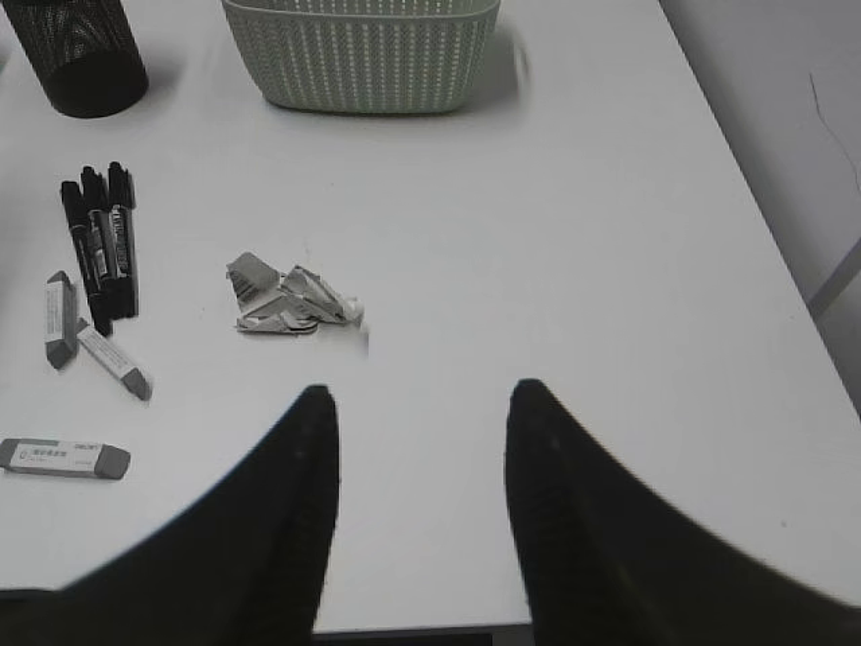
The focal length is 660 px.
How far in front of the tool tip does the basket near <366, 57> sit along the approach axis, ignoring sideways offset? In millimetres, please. Approx. 399 mm
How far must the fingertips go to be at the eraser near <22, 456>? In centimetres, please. Approx. 30.2 cm
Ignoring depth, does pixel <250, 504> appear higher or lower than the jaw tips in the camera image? Lower
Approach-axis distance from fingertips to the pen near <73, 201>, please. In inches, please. Approx. 13.2 in
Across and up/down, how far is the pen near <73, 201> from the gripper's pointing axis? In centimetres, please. Left by 22.8 cm / down by 5.1 cm
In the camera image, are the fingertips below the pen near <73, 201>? Yes
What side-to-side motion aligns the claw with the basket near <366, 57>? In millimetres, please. Left by 35 mm
